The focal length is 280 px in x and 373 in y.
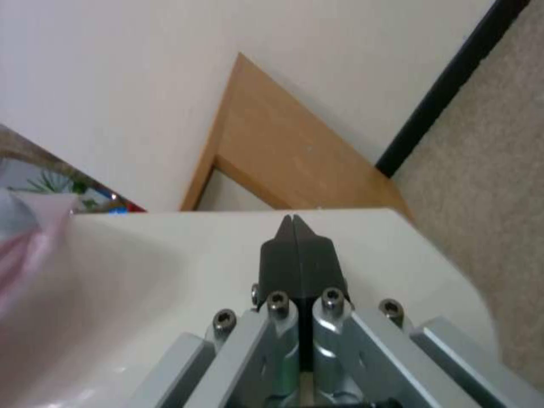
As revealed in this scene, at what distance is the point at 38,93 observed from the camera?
2.050 feet

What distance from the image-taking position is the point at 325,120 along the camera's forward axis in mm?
651

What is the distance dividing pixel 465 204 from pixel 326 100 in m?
0.320

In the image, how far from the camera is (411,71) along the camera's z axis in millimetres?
606

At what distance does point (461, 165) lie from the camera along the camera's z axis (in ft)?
1.814

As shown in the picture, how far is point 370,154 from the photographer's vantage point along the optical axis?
2.263 ft

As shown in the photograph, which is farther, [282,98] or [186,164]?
[186,164]

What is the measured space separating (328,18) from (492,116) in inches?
13.77

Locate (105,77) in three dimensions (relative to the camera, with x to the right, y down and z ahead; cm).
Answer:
(-37.1, -21.4, 61.0)

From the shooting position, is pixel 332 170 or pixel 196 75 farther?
pixel 196 75

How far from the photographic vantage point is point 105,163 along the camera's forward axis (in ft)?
2.297

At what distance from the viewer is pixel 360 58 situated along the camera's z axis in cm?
59.5

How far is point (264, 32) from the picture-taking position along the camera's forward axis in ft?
1.876

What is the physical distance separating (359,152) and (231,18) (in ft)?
1.227

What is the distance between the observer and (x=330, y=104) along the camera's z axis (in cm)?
63.5

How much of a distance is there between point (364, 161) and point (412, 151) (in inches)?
5.56

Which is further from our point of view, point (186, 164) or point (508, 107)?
point (186, 164)

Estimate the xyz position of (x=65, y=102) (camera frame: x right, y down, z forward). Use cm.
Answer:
(-47.8, -17.8, 63.4)

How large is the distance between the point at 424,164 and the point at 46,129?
898 mm

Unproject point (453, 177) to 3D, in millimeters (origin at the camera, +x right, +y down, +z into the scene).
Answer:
(367, -43, 559)

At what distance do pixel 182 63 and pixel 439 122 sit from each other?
1.941 ft
